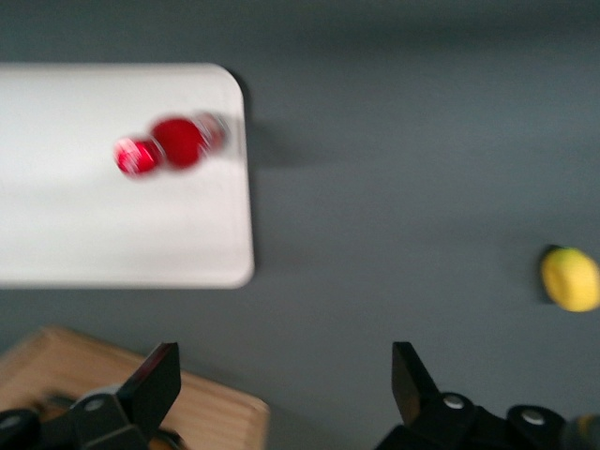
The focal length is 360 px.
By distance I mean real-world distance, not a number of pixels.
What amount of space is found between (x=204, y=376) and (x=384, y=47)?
0.49 meters

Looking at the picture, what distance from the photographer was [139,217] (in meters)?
0.45

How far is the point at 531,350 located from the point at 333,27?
1.637 feet

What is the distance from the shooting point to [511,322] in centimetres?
49.2

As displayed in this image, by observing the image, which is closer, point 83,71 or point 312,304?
point 83,71

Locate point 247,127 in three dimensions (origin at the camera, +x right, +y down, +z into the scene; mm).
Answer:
(-65, -111, 412)

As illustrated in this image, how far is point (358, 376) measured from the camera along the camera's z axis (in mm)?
523

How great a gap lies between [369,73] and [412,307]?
300 mm

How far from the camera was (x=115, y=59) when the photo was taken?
0.39 metres

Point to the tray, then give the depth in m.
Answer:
(94, 234), 0.454 m

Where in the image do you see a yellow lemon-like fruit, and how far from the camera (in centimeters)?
(570, 278), 42.5 centimeters

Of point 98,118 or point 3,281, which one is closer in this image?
point 98,118

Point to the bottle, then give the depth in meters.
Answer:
[173,143], 0.278 meters

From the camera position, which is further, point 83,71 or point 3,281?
point 3,281

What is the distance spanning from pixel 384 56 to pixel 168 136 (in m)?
0.25

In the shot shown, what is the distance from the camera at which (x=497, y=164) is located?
42.2cm

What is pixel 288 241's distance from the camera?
0.46 metres

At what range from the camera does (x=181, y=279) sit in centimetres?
47.3

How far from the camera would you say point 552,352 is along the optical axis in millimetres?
507

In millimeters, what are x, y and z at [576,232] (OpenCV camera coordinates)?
(341, 9, 448)
